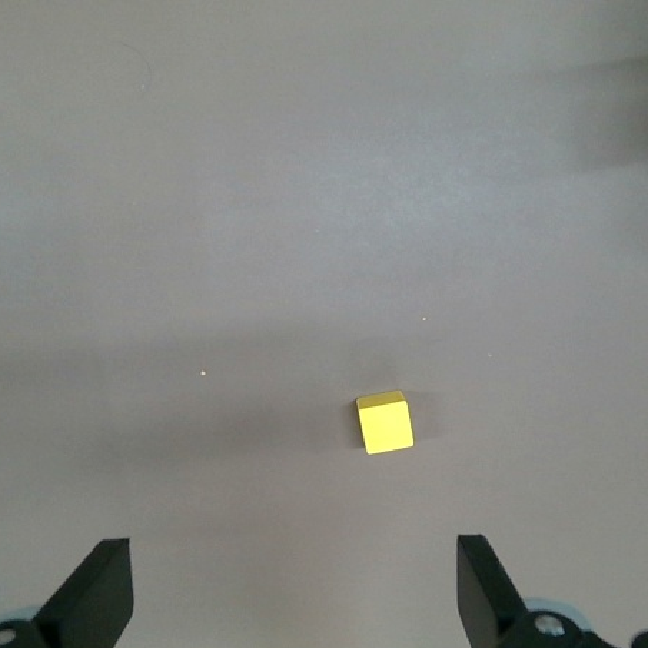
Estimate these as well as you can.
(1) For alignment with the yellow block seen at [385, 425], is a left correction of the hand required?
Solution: No
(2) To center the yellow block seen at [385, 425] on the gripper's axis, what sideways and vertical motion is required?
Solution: 2.7 in right and 2.7 in down
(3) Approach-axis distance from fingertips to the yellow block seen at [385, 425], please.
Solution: 15.6 in
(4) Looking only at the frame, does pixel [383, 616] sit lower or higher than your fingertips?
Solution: Lower
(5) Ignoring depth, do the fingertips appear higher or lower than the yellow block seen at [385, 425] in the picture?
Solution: Lower
